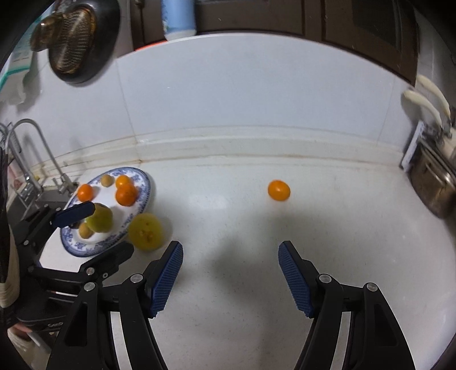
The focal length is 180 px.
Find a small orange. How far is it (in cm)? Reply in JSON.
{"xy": [279, 190], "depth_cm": 25.1}
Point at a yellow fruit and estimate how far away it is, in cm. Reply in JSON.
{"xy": [144, 230], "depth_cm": 18.6}
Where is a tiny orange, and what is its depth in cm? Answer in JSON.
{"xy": [125, 193], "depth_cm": 24.9}
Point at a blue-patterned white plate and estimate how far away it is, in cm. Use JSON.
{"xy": [103, 239], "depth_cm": 21.4}
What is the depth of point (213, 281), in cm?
18.5
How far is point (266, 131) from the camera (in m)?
0.325
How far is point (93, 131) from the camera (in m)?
0.311
